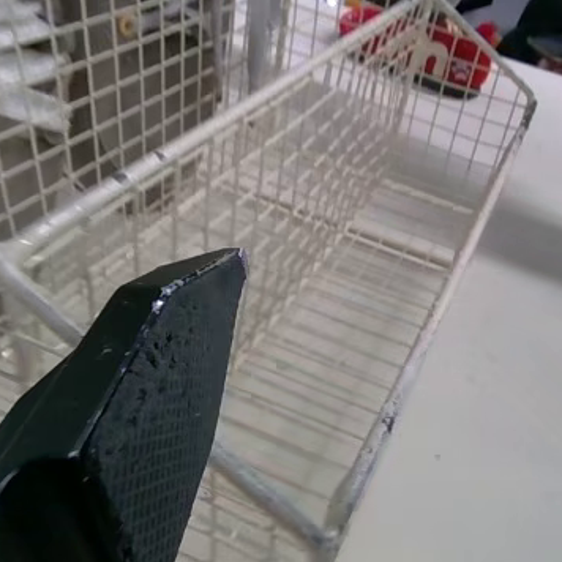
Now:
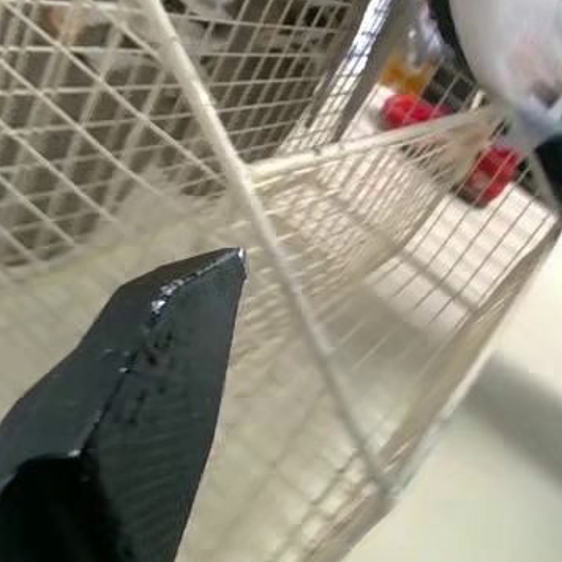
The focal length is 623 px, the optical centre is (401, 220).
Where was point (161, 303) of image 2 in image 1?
on the gripper
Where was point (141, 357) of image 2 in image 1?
on the gripper
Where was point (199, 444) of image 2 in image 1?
on the gripper
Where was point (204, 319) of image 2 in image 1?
on the gripper
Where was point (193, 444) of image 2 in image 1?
on the gripper
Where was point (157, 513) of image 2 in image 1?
on the gripper
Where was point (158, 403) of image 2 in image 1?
on the gripper
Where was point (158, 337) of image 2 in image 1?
on the gripper
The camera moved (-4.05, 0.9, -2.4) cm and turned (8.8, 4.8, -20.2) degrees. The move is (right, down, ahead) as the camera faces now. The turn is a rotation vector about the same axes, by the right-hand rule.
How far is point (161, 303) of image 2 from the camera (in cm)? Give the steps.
Match in image 1: it moves with the camera, so can't triangulate
Estimated depth ≈ 7.1 cm
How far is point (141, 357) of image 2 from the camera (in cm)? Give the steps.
Match in image 1: it moves with the camera, so can't triangulate
Estimated depth ≈ 6.4 cm
